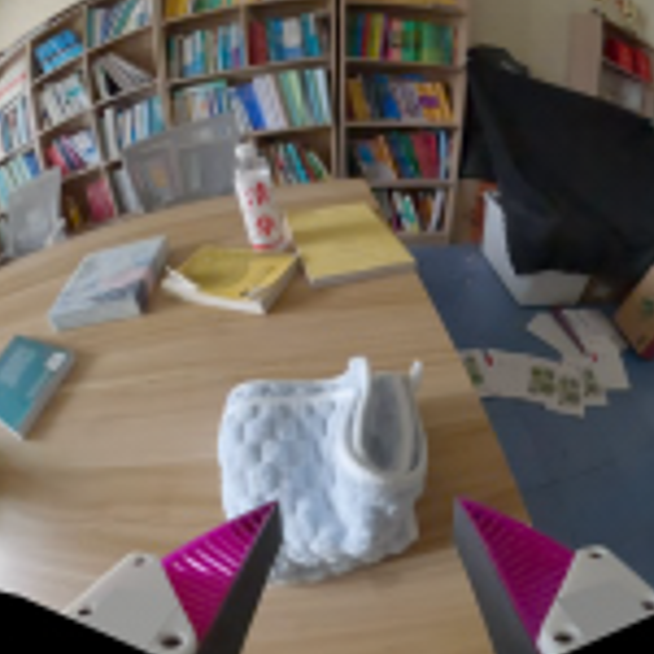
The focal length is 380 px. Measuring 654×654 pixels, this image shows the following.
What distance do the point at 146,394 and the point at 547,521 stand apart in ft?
3.657

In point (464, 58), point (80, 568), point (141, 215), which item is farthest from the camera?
point (464, 58)

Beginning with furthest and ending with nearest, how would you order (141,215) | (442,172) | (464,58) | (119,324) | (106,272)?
(442,172) > (464,58) > (141,215) > (106,272) > (119,324)

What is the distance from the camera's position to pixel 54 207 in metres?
1.564

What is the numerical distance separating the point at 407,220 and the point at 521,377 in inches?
42.26

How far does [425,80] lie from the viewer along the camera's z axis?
157.8 centimetres

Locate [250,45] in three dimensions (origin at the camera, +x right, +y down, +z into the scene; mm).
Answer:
(-390, -1339, 1396)

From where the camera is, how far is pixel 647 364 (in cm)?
128.6

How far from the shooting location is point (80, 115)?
1.444 metres

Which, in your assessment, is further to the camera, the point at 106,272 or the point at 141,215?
the point at 141,215

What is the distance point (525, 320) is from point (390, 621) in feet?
5.179

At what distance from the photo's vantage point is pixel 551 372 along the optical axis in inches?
51.93

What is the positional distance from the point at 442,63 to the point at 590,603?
6.784 feet

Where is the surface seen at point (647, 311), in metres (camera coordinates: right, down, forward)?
(1.428, -0.110, 1.260)

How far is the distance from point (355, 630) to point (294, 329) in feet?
1.280

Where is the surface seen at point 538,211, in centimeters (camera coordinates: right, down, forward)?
(86.5, -50.4, 136.6)

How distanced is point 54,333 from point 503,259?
1815 mm

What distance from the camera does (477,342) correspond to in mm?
1486

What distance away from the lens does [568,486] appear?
3.171 feet

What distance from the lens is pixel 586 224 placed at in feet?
4.389

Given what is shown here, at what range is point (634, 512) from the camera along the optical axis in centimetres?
83.0

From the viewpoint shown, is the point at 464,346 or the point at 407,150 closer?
the point at 464,346

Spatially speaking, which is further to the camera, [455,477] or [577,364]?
[577,364]
